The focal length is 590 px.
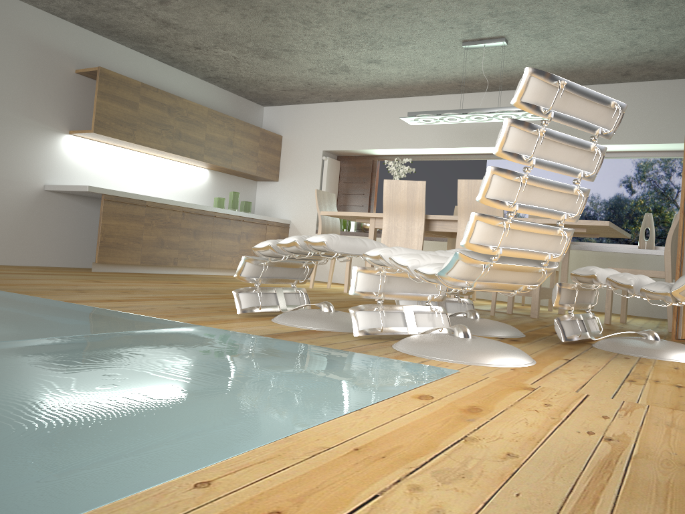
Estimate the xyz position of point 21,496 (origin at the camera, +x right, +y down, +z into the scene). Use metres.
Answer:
(-0.40, 0.32, 0.73)

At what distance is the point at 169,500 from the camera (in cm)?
76

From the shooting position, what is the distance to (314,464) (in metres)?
0.94

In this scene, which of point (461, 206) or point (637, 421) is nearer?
point (637, 421)

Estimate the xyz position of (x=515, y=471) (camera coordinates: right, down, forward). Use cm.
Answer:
(29, 38, 98)

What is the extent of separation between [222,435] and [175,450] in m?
0.11

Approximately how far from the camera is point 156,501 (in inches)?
29.6

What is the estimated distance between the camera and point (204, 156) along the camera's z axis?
7.15 meters

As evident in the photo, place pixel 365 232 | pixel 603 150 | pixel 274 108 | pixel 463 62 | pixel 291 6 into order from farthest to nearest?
pixel 274 108, pixel 365 232, pixel 463 62, pixel 291 6, pixel 603 150

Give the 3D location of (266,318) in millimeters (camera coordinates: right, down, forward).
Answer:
(-374, 393, 2923)

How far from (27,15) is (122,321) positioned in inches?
177

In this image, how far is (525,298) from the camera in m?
6.66

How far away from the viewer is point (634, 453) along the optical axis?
1.15 meters

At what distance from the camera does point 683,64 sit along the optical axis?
18.6 ft

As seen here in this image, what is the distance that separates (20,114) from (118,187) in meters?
1.28

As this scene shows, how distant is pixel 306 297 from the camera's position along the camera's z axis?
3.30 metres

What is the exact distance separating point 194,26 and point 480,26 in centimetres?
271

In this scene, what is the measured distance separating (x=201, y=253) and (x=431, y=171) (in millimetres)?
3140

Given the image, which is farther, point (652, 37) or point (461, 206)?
point (652, 37)

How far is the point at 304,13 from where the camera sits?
5.23 meters

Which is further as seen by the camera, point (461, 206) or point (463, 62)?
point (463, 62)

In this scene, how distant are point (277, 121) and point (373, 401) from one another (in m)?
7.54

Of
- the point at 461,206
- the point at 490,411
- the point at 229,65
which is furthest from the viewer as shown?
the point at 229,65
